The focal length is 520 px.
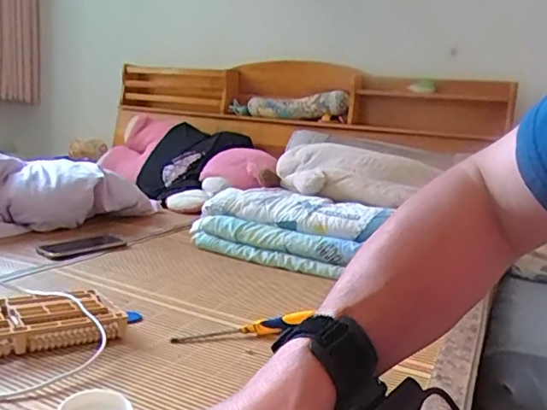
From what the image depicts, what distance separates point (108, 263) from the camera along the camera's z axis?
0.999 meters

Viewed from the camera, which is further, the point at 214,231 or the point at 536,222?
the point at 214,231

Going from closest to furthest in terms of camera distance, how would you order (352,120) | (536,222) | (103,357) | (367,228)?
1. (536,222)
2. (103,357)
3. (367,228)
4. (352,120)

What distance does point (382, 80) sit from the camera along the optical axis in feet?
5.637

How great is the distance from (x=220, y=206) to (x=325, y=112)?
70.6 cm

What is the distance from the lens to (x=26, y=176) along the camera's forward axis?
118.9 centimetres

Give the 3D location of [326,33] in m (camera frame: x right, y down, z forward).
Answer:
(0.163, -0.532, 1.617)

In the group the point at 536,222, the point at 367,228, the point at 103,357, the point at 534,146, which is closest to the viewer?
the point at 534,146

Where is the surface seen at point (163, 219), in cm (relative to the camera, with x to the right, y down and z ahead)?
(-29.3, 4.0, 139.0)

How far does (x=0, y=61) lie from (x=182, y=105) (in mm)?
740

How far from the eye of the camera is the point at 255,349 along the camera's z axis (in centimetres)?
70.5

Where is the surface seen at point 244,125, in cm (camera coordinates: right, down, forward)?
(-10.1, -27.0, 177.7)

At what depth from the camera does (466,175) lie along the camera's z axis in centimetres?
39.0

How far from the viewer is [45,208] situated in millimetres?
1181

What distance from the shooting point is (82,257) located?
1.013 m

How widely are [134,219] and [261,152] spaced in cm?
51.1

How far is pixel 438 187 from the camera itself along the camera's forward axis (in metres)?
0.397

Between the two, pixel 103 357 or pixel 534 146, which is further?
pixel 103 357

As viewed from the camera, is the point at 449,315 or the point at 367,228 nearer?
the point at 449,315

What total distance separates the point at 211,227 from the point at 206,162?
0.543 m

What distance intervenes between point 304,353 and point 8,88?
243.4 cm

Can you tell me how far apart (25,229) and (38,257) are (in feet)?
0.685

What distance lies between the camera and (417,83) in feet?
5.464
